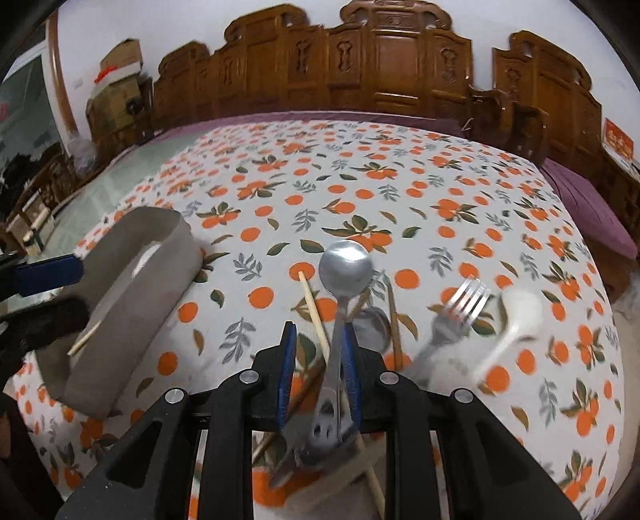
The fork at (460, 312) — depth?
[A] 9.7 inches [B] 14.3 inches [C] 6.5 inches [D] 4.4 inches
[C]
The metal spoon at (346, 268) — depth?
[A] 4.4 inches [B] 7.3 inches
[B]
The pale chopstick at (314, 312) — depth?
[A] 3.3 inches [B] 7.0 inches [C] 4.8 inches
[B]
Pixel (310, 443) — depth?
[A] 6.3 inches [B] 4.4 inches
[B]
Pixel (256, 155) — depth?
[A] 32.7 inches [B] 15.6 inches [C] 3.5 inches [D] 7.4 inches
[B]
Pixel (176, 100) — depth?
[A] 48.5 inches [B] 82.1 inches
[A]
